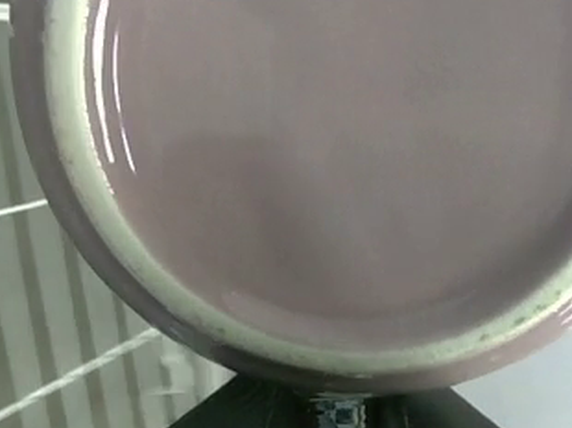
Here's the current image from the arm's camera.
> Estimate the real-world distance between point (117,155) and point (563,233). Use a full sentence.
The 3D distance between point (117,155) and point (563,233) comes to 5.5 centimeters.
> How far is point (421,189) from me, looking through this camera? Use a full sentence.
Looking through the camera, point (421,189) is about 8.8 centimeters away.
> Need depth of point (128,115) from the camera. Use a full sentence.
In this image, the depth of point (128,115) is roughly 8.8 centimeters.
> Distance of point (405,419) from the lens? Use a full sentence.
Along the camera's viewing axis, point (405,419) is 8.9 centimeters out.
